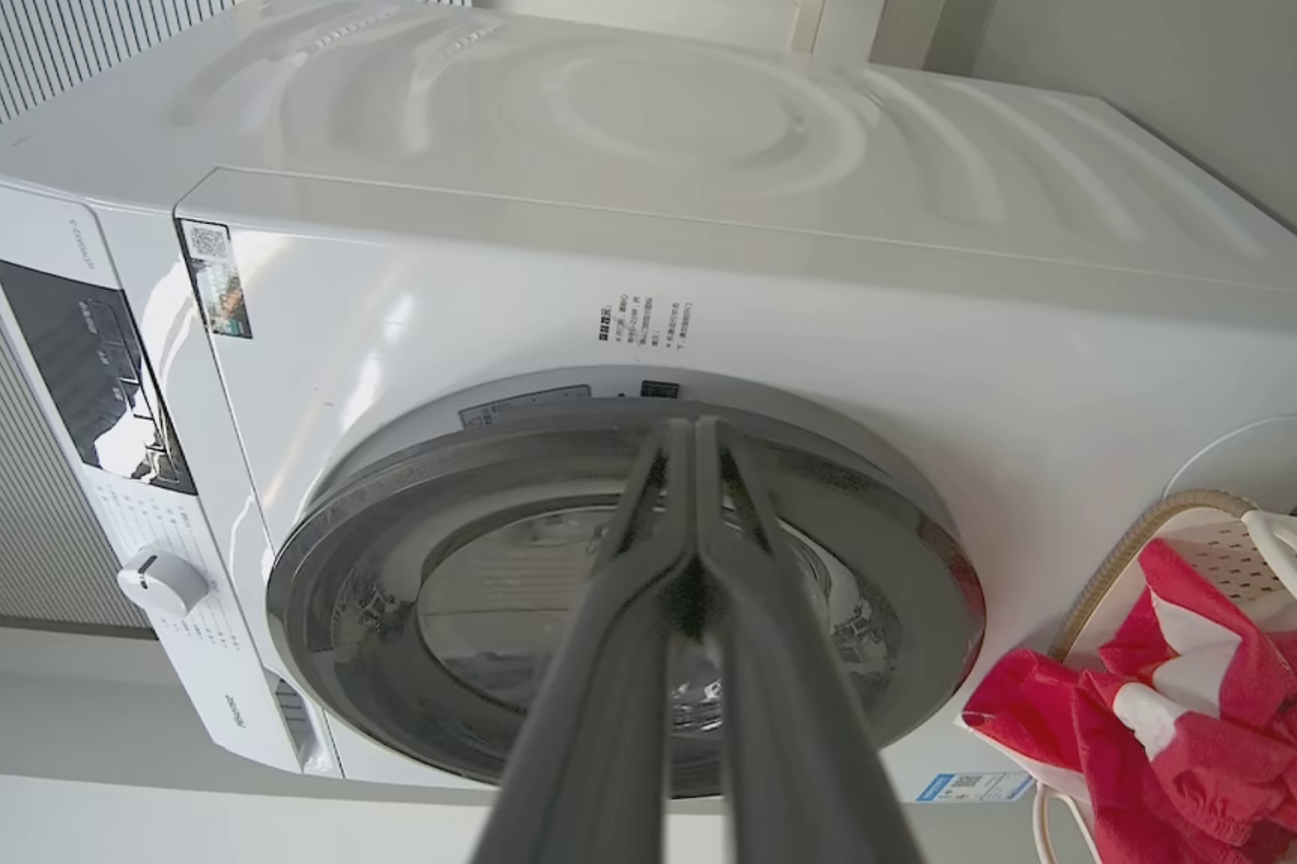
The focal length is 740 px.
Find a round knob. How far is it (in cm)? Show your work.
Pixel: (161, 580)
Edges: (128, 561), (194, 605)
Span in the image = √((194 - 128)² + (605 - 561)²) = 79 px
True span ≈ 5.1 cm
Distance from the camera = focal length × true span / span in the image = 740 × 5.1 / 79 = 47.8 cm
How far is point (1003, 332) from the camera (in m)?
0.389
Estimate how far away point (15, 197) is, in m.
0.348
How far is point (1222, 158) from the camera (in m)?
0.594
